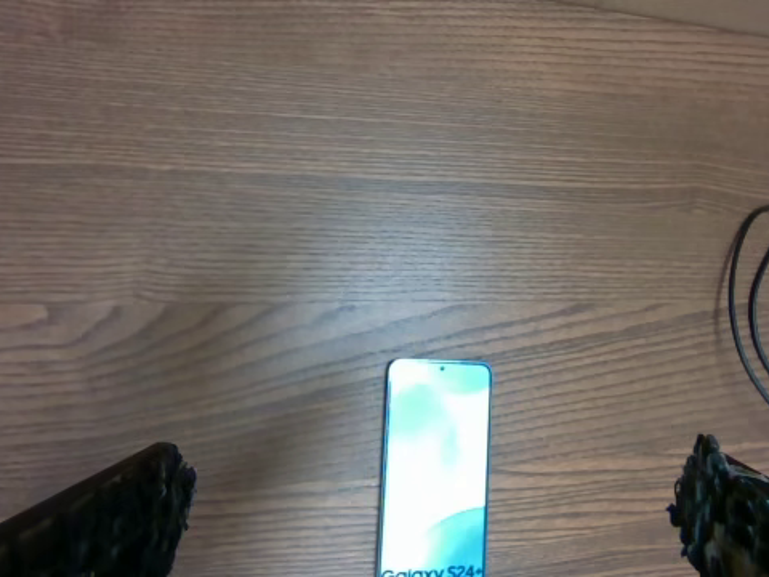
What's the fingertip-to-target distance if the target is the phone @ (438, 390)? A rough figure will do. 11 inches
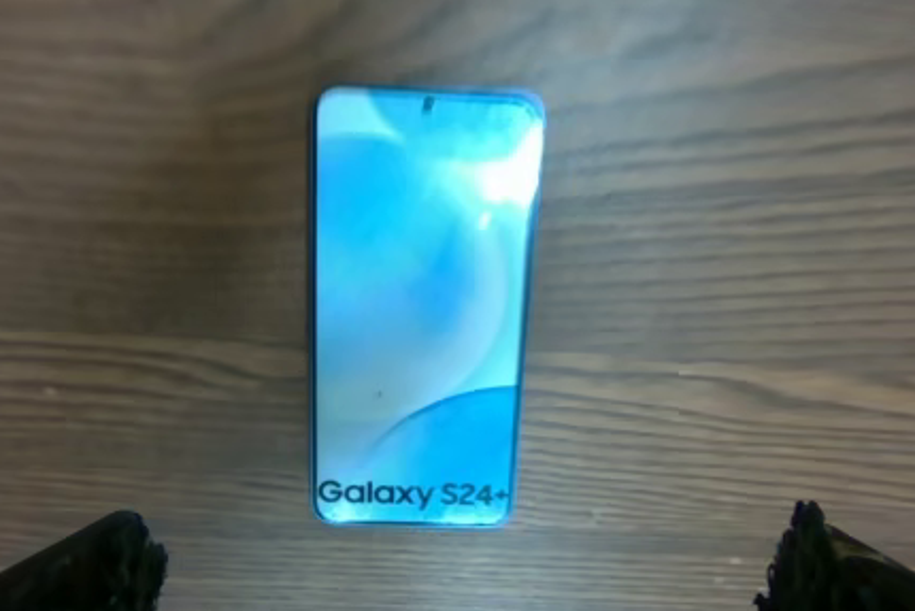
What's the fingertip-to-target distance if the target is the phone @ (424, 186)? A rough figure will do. 6 inches
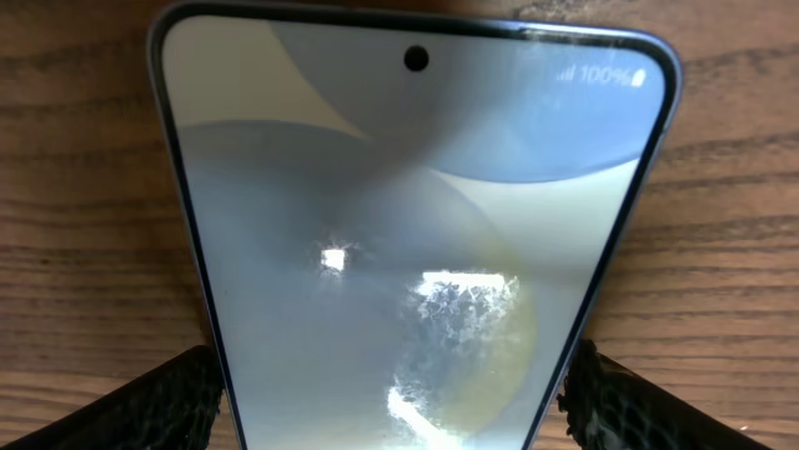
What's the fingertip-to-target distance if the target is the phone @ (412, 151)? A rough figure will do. 2 inches
